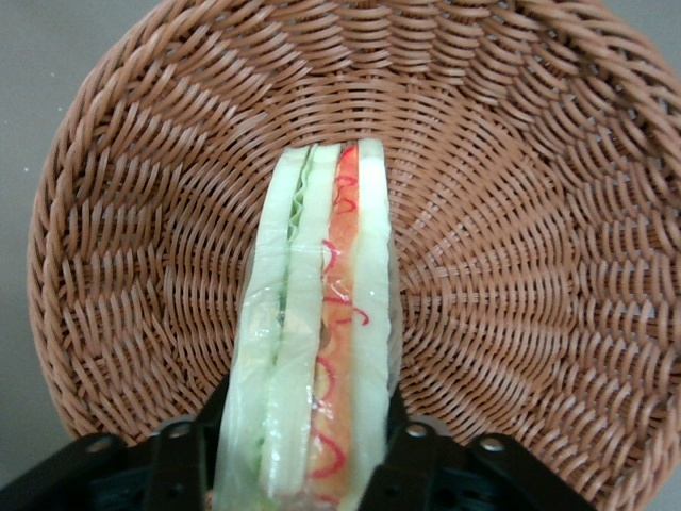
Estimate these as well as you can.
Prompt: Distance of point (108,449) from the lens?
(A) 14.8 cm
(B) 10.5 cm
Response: B

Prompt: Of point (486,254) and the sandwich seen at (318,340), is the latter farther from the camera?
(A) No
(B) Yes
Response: A

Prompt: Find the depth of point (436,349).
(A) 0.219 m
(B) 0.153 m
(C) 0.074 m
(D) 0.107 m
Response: A

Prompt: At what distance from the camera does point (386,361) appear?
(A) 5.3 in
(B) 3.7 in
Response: A

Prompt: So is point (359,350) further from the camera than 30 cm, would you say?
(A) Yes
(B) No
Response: B

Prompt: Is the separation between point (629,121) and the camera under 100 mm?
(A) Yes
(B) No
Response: B

